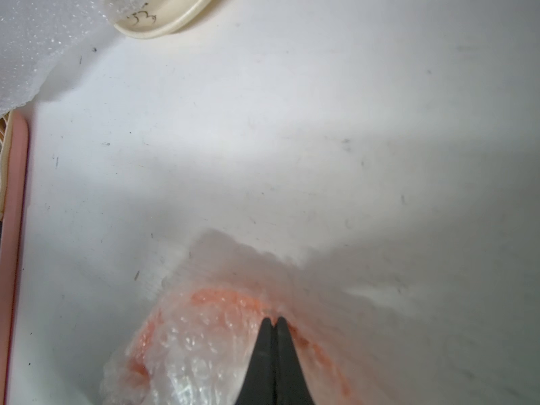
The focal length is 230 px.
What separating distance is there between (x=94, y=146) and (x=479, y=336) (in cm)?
26.6

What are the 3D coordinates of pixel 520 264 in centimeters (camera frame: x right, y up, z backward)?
(8.3, -1.9, -7.4)

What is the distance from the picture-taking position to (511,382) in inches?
2.96

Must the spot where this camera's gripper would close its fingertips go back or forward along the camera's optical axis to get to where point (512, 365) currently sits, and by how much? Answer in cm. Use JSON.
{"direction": "back", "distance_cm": 2.1}

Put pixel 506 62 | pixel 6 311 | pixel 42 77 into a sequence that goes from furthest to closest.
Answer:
pixel 6 311 → pixel 42 77 → pixel 506 62

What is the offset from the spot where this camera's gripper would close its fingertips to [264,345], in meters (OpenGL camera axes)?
(-0.004, 0.005, 0.018)

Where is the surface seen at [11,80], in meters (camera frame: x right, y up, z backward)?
(-0.221, 0.098, -0.196)

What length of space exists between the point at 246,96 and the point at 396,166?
82 mm

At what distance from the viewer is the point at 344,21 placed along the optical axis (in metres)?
0.101

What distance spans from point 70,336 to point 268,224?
220mm

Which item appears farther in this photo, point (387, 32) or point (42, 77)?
point (42, 77)

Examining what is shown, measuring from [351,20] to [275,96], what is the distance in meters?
0.045

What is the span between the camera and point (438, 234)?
3.32 inches

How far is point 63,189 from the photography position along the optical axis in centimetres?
21.7

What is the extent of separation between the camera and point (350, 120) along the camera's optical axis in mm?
98

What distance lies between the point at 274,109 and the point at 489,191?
92mm

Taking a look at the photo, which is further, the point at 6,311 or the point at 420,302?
the point at 6,311

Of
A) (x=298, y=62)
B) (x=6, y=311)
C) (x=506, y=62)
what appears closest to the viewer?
(x=506, y=62)

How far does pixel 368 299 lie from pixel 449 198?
48 mm

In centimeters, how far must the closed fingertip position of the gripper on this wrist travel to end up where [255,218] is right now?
4.9

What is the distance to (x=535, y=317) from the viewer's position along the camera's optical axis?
2.86 inches

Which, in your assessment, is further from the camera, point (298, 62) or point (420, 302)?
point (298, 62)

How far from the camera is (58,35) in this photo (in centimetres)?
16.9

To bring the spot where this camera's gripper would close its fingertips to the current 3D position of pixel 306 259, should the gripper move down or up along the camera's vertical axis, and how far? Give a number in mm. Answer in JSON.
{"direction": "up", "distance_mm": 25}

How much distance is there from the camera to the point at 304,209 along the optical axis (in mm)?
106

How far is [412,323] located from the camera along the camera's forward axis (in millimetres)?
88

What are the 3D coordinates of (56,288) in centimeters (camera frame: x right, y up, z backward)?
(-20.2, -7.5, -21.7)
